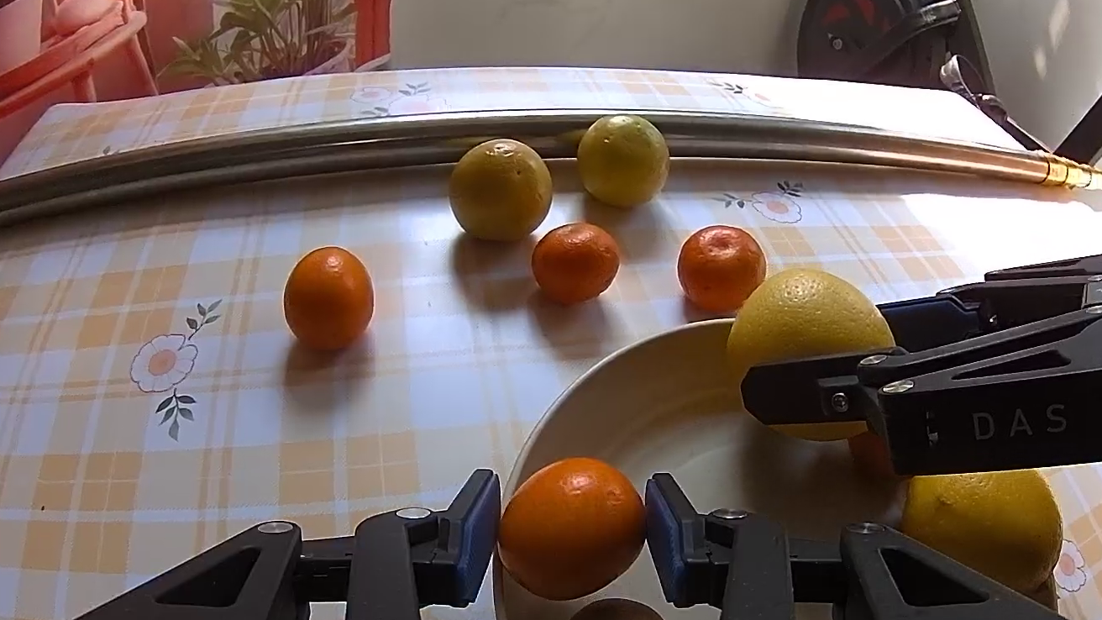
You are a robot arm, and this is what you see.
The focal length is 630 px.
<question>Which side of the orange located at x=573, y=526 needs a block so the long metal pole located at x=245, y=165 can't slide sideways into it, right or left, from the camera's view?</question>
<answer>Left</answer>
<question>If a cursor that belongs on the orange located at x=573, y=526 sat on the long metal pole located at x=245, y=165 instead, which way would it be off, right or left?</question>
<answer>Left</answer>
